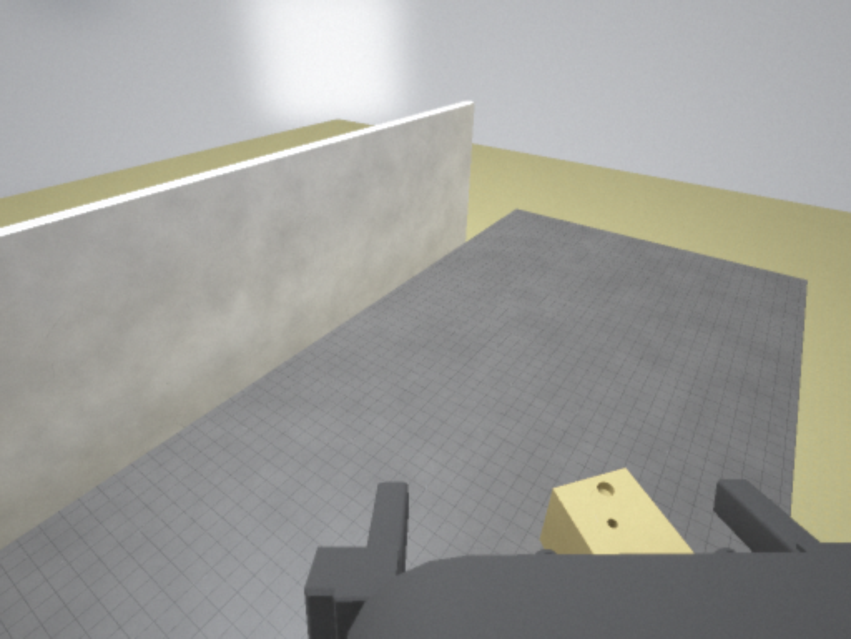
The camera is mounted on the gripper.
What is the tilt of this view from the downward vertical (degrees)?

approx. 56°

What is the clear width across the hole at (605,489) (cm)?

approx. 1.4 cm

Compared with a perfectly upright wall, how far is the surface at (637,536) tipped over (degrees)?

approx. 90°

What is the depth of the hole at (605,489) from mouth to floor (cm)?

approx. 0.9 cm

